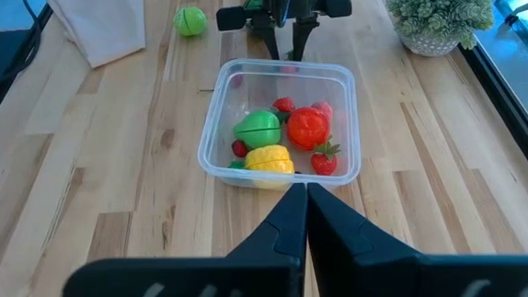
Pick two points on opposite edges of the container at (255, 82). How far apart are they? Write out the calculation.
True span ≈ 17.7 cm
Opposite edges: (205, 121), (358, 129)
Span in the image = √((358 - 205)² + (129 - 121)²) = 153 px
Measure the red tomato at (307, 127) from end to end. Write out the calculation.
True span ≈ 5.5 cm
Opposite edges: (288, 118), (328, 138)
Span in the image = √((328 - 288)² + (138 - 118)²) = 45 px
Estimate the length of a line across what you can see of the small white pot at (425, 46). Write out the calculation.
True span ≈ 7.6 cm
Opposite edges: (403, 43), (453, 49)
Span in the image = √((453 - 403)² + (49 - 43)²) = 50 px
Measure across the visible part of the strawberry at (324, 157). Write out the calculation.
True span ≈ 3.0 cm
Opposite edges: (312, 155), (337, 160)
Span in the image = √((337 - 312)² + (160 - 155)²) = 25 px
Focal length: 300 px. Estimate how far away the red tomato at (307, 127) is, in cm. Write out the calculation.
Depth = focal length · true span / span in the image = 300 · 5.5 / 45 = 36.7 cm
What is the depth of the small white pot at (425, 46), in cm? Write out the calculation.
Depth = focal length · true span / span in the image = 300 · 7.6 / 50 = 45.6 cm
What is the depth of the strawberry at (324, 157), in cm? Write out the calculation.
Depth = focal length · true span / span in the image = 300 · 3.0 / 25 = 36.0 cm
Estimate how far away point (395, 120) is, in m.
0.42
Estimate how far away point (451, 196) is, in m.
0.36
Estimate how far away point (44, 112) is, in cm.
42.3
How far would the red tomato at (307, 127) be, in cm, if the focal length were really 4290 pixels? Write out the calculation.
Depth = focal length · true span / span in the image = 4290 · 5.5 / 45 = 524.3 cm
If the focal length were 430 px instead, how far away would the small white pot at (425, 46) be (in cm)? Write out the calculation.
Depth = focal length · true span / span in the image = 430 · 7.6 / 50 = 65.4 cm
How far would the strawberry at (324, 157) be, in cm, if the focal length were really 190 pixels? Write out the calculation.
Depth = focal length · true span / span in the image = 190 · 3.0 / 25 = 22.8 cm
